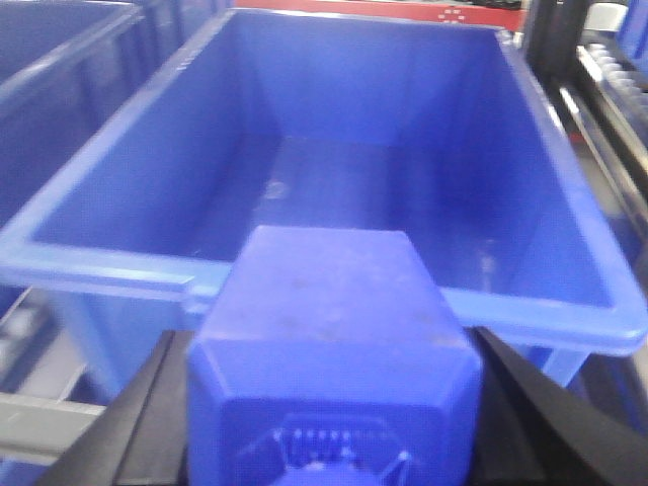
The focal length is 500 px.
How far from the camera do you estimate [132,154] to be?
0.40m

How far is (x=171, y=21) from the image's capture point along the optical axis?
76.5cm

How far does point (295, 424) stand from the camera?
0.213 ft

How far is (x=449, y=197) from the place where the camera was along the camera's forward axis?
0.61 metres

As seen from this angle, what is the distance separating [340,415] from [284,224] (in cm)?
49.5

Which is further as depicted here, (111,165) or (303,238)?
(111,165)

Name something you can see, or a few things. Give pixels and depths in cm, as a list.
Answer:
- deep bin (567, 253): 32.2 cm

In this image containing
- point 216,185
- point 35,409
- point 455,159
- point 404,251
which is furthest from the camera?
point 455,159

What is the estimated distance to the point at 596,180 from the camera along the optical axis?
0.72 metres

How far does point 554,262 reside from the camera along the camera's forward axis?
1.120ft

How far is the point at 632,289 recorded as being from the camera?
0.860 feet

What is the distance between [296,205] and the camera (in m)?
0.59

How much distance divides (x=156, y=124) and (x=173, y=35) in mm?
403

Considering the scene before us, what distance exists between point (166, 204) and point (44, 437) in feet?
0.68

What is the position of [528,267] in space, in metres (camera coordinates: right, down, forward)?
(0.158, 0.031, 0.392)

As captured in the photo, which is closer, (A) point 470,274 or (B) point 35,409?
(B) point 35,409

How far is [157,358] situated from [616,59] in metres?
1.18

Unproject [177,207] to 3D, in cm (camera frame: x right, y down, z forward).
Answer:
(-14.3, -2.0, 49.0)
